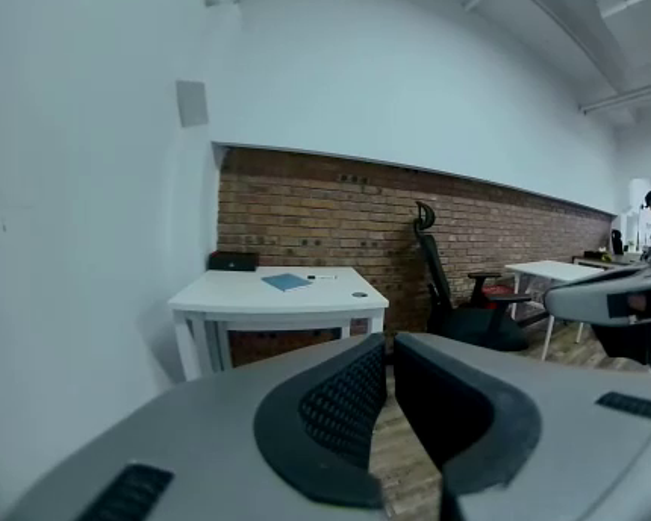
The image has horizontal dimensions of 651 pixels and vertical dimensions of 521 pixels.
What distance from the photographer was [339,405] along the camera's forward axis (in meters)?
0.08

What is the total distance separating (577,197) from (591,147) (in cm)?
99.4

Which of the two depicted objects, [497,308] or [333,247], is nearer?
[497,308]

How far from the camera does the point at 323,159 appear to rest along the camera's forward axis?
1.32 m

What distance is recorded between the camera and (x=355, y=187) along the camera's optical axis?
138.0cm

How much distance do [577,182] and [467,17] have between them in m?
2.26

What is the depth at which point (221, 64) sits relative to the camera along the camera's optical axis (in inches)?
36.75

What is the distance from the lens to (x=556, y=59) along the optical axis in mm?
1131

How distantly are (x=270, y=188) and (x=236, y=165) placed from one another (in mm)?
237

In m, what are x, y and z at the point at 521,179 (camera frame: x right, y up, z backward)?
(1.642, 0.654, -1.398)

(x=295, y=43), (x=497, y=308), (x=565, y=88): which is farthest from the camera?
(x=565, y=88)

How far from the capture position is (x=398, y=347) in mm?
103

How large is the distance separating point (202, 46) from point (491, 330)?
2047 mm

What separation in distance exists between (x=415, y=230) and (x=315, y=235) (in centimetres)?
61.4

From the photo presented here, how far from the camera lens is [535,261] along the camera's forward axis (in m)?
1.74

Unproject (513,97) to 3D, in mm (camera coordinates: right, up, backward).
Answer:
(1600, 1420, -1240)

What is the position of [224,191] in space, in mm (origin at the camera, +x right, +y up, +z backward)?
(-593, 377, -1289)

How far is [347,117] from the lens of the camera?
3.768 ft

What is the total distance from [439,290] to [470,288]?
2.534 ft

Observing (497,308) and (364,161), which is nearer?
(497,308)

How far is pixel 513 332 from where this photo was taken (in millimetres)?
1003

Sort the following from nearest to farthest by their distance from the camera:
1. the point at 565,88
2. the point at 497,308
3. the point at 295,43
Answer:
the point at 497,308 → the point at 295,43 → the point at 565,88

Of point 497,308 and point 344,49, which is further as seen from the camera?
point 344,49
